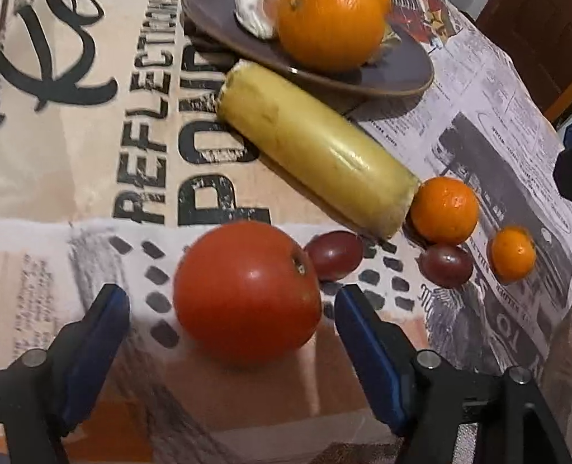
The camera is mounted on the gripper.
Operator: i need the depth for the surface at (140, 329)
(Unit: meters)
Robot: About 0.115 meters
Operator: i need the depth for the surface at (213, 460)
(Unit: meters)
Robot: About 0.099 meters
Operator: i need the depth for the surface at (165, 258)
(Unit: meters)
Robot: About 0.130 meters
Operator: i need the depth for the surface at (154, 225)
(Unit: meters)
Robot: About 0.134 meters
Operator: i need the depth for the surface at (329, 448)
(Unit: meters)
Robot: About 0.110 meters
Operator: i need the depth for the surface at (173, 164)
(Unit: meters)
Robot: About 0.149 meters
